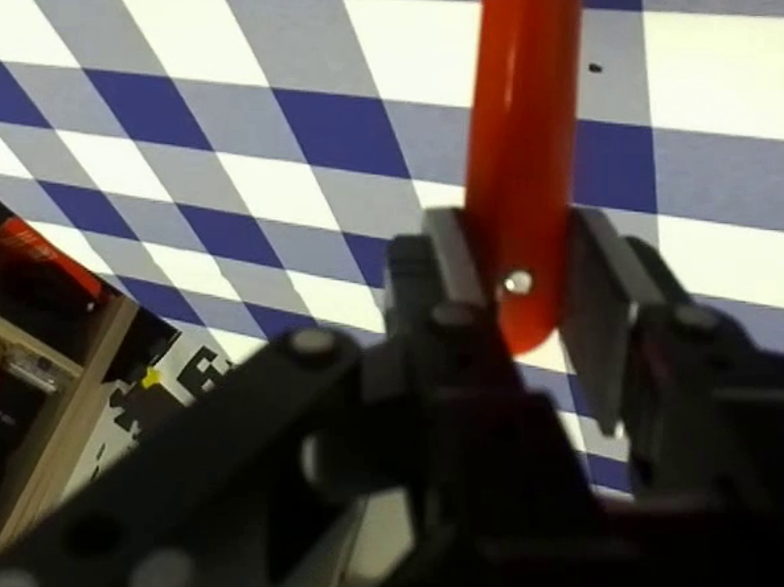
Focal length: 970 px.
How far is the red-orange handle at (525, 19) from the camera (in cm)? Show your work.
Real span ≈ 1.6 cm
Opposite edges: (480, 16), (580, 23)
Apparent span = sqrt((580 - 480)^2 + (23 - 16)^2) = 100 px
Distance = focal length * real span / apparent span = 970 * 1.6 / 100 = 15.5 cm
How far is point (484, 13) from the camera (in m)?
0.158
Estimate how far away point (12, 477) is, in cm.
189.4
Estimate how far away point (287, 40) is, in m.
0.301
